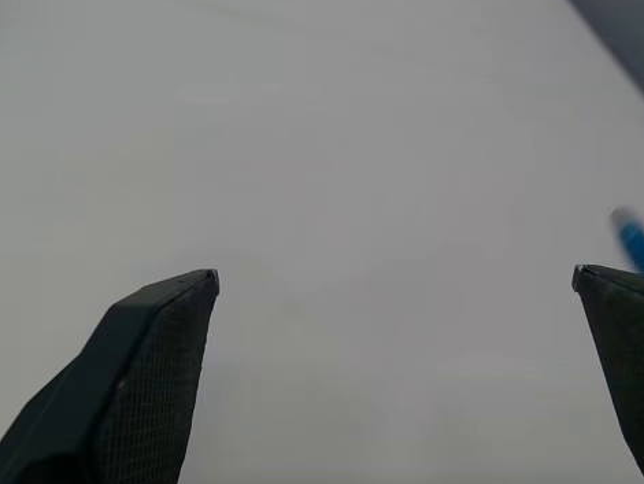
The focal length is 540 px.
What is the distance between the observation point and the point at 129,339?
0.070 m

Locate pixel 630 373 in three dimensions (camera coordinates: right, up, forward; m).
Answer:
(0.048, -0.020, 0.081)

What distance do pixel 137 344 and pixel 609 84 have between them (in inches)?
16.72

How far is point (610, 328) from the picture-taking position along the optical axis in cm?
8.8

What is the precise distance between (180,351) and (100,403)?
2.2cm

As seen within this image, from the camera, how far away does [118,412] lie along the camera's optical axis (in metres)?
0.062

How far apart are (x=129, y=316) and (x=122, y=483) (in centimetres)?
2.1

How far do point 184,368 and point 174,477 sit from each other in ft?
0.051

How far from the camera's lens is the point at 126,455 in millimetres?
64

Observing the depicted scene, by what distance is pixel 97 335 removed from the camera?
0.234ft

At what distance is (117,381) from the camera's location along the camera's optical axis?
6.4 cm

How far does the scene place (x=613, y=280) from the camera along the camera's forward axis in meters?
0.087

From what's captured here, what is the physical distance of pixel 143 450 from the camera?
6.8cm

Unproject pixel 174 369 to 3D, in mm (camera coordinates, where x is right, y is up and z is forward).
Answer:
(-21, -19, 80)

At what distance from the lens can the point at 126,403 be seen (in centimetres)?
6.5

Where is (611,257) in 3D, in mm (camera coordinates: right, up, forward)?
(131, -7, 239)
